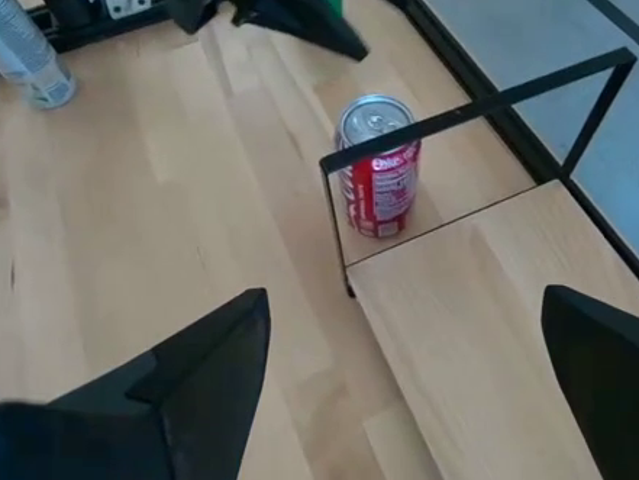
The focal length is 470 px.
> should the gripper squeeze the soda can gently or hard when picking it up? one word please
gently
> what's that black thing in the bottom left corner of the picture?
it's one of the gripper's fingers.
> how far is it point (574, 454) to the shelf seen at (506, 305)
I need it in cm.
around 10.5 centimetres
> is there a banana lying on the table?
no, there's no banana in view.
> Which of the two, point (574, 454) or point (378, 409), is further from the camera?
point (378, 409)
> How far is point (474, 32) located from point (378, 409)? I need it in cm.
around 167.3 centimetres
